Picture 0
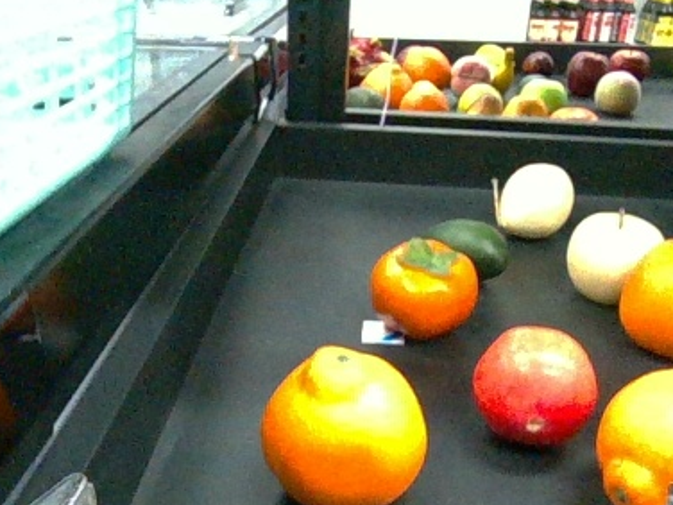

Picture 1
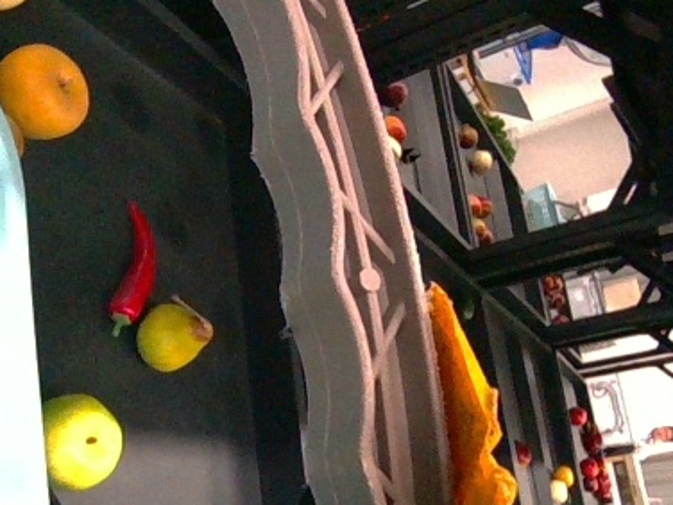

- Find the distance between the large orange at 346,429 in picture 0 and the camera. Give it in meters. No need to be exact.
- 0.38 m
